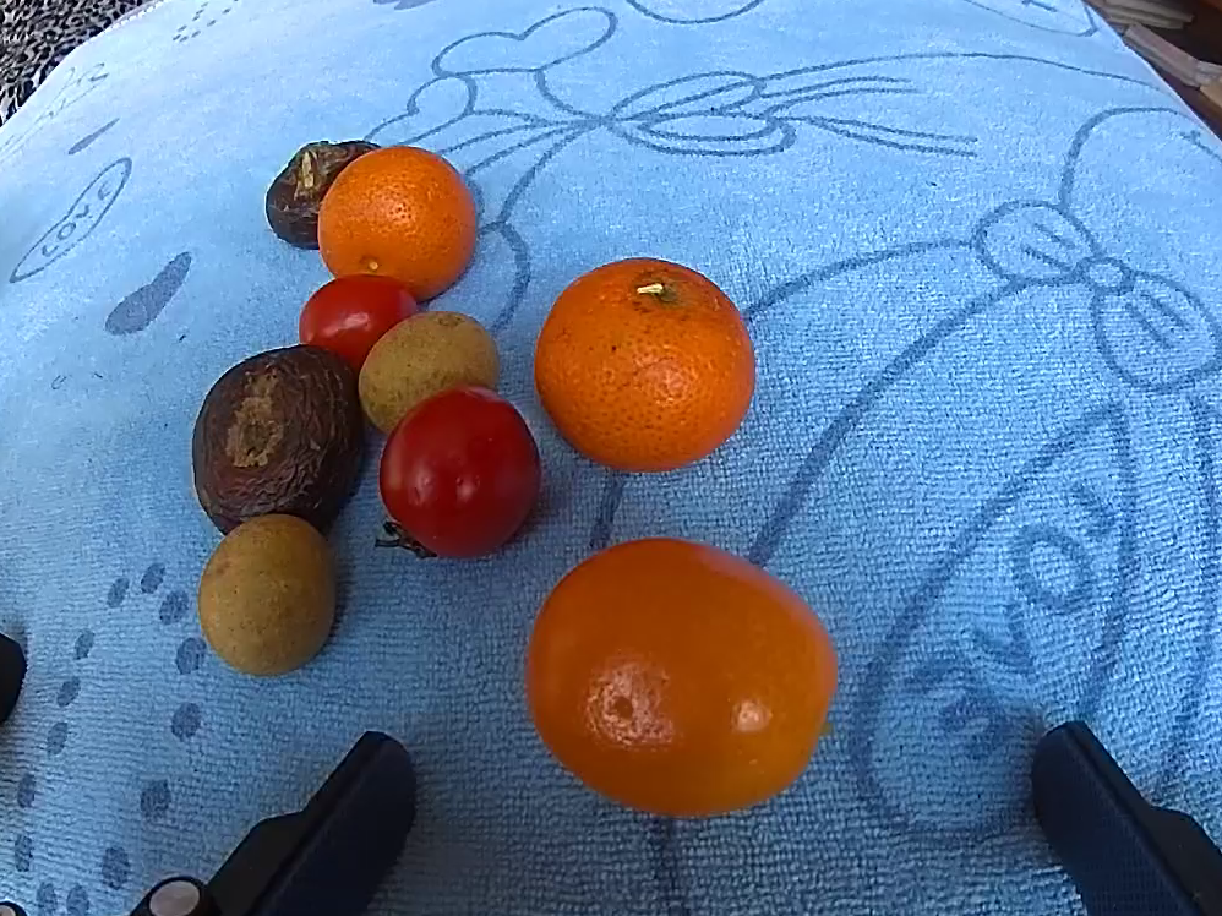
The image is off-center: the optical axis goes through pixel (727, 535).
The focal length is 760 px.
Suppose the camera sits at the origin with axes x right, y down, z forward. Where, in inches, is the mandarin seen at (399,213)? (-2.8, -2.7, 5.8)
